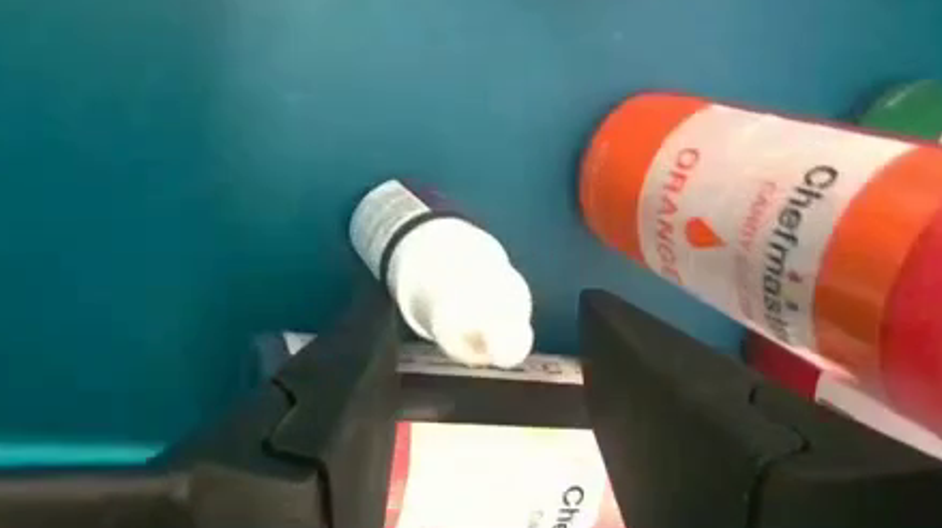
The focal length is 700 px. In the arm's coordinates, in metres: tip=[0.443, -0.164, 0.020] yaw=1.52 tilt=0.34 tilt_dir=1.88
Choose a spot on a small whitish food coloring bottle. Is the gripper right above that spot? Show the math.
Small whitish food coloring bottle: pixel (436, 258)
Spot straight below the gripper: (489, 313)
Offset right in the picture ≈ -0.012 m
Offset up in the picture ≈ 0.012 m
Picture right, in the arm's axes = (cos(yaw), sin(yaw)) = (cos(1.52), sin(1.52)) = (0.051, 0.999)
Picture up, in the arm's axes = (-sin(yaw), cos(yaw)) = (-0.999, 0.051)
Move = offset right × picture right + offset up × picture up = -0.012 × (0.051, 0.999) + 0.012 × (-0.999, 0.051) = (-0.013, -0.011) m
New position = tip + move = (0.443, -0.164) + (-0.013, -0.011) = (0.430, -0.175) m
Distance to move = √((-0.013)² + (-0.011)²) = 0.017 m
Lined up (within 0.02 m)? 0.017 < 0.02, so yes
